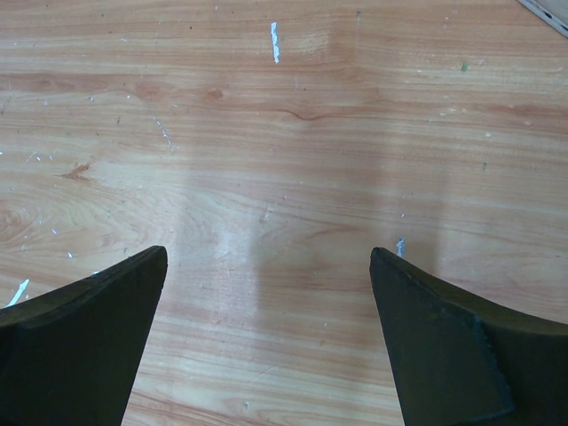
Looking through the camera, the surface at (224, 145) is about 21.2cm away.
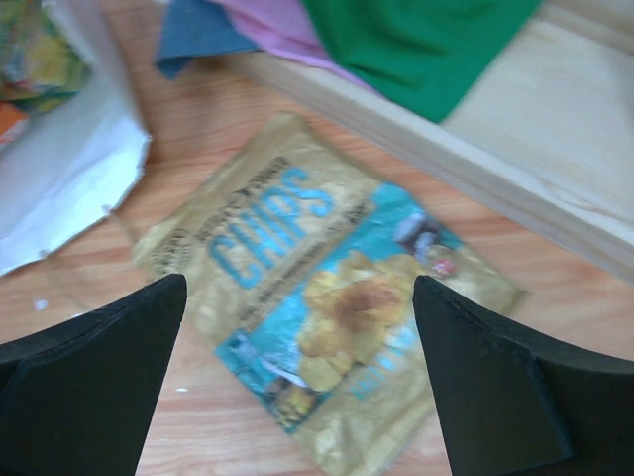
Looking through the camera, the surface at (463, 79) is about 38.3cm away.
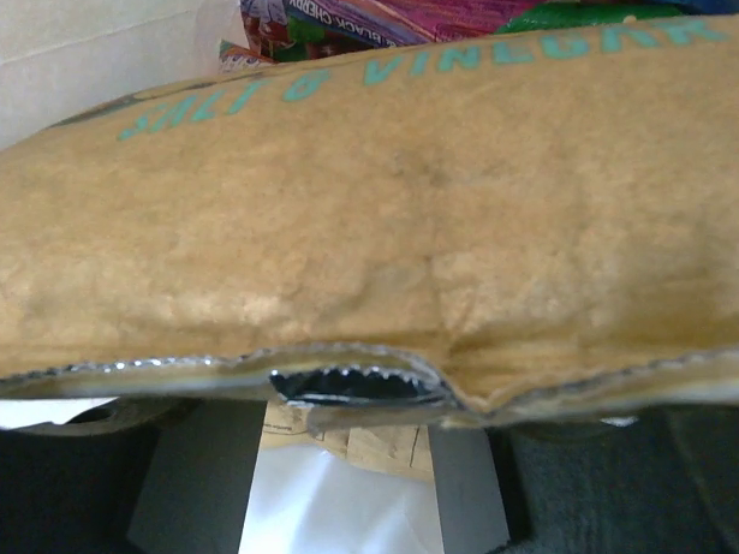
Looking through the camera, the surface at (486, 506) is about 7.2cm away.
